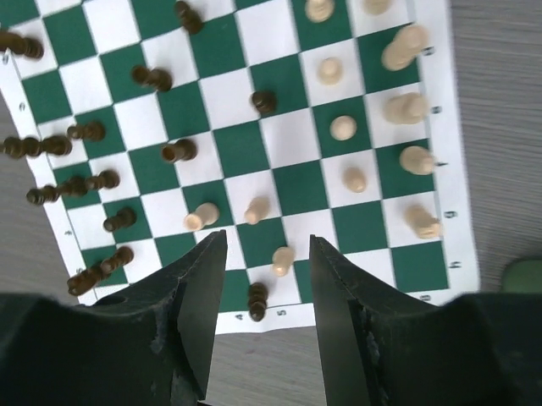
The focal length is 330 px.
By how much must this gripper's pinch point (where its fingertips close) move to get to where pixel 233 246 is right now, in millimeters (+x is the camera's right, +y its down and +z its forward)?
(-28, 17, 115)

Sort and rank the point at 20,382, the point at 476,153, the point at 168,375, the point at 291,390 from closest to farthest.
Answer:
1. the point at 20,382
2. the point at 168,375
3. the point at 476,153
4. the point at 291,390

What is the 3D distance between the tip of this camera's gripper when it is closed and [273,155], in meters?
0.107

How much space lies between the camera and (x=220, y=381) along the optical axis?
300mm

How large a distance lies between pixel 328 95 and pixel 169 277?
17.7cm

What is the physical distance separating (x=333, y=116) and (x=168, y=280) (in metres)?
0.175

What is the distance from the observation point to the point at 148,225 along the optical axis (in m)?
0.274

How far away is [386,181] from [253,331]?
0.537ft

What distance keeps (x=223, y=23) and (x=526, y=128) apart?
212mm

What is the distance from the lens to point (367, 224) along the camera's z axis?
242mm

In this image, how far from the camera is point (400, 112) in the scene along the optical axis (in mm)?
189

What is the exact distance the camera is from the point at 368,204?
239 mm

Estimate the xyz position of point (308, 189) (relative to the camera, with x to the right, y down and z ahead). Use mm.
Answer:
(27, -9, 244)

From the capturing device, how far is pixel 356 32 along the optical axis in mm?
215

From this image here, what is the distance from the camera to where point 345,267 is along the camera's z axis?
0.335 ft

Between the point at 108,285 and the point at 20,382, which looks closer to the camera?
the point at 20,382

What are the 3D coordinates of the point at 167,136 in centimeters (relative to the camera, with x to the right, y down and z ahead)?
(-8.0, -5.0, 25.3)

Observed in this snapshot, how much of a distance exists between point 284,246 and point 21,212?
0.239m

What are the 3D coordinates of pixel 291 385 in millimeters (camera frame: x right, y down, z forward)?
(17, 160, 288)

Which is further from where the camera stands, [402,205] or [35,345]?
[402,205]

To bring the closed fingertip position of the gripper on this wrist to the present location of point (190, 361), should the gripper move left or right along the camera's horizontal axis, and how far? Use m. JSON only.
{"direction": "left", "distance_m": 0.019}

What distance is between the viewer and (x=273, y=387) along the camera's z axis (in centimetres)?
29.2

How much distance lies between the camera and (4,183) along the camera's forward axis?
290mm

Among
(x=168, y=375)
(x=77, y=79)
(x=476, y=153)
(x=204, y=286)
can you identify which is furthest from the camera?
(x=77, y=79)

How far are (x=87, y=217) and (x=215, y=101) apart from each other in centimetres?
15.1

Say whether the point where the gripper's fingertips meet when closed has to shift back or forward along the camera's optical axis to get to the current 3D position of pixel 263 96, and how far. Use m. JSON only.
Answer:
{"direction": "forward", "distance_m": 0.061}

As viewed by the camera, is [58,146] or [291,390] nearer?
[58,146]
